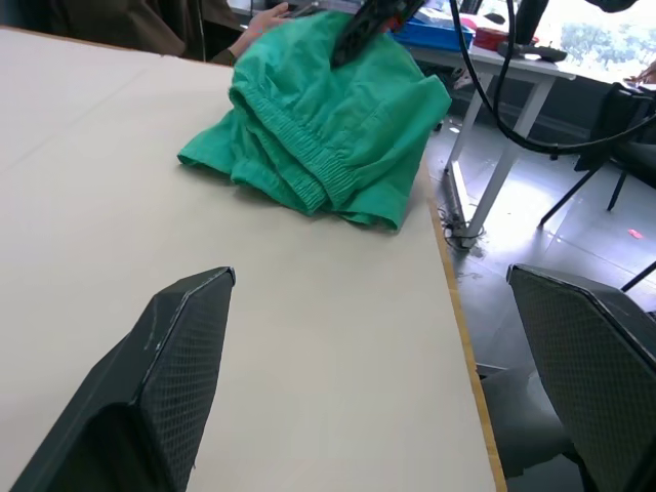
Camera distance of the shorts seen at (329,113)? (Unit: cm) 37.0 centimetres from the camera.
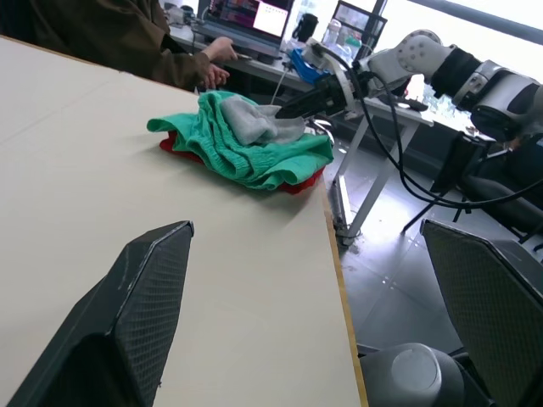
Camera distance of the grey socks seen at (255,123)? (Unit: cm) 47.0 centimetres from the camera.
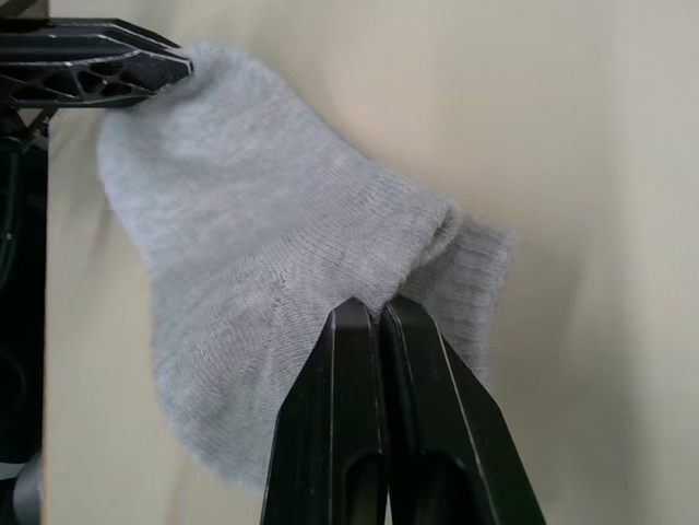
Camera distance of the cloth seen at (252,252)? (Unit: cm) 12.1 centimetres from the camera.
